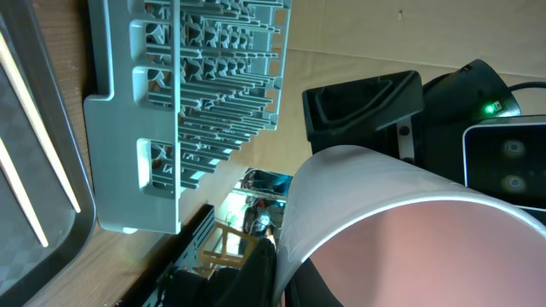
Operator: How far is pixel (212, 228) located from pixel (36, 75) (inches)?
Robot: around 19.0 inches
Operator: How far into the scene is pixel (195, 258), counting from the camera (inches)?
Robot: around 22.2 inches
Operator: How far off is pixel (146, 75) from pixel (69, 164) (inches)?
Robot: around 4.5 inches
